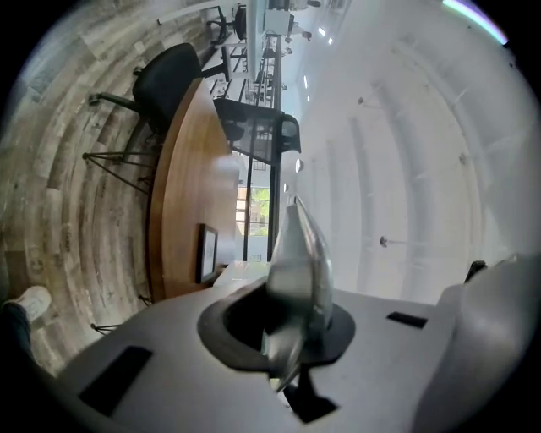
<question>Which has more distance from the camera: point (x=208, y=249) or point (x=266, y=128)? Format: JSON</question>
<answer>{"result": "point (x=266, y=128)"}</answer>
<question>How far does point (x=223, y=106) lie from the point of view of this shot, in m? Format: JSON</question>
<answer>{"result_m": 0.679}</answer>
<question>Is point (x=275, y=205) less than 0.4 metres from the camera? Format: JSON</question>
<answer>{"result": false}</answer>
